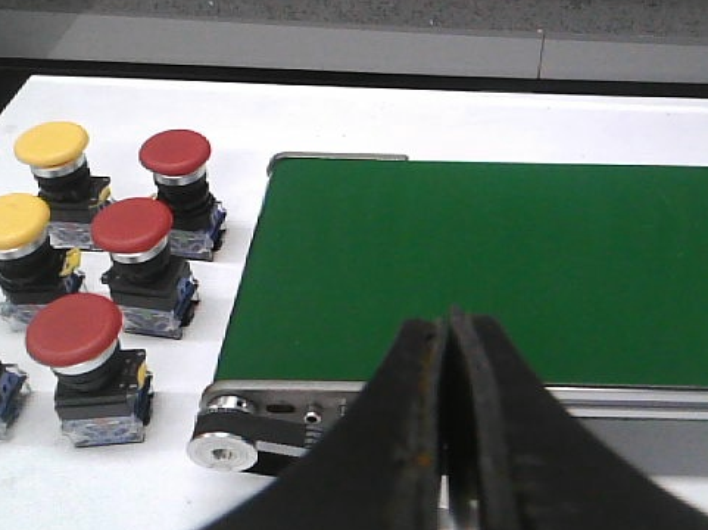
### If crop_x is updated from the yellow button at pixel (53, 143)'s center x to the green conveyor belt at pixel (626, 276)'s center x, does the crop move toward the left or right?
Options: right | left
right

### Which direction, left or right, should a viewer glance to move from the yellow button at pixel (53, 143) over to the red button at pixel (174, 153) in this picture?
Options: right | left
right

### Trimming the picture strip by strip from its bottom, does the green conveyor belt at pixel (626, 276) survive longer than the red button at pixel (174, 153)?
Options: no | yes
no

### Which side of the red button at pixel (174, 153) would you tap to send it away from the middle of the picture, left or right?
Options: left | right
right

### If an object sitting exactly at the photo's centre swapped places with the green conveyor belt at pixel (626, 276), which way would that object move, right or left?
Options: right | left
right

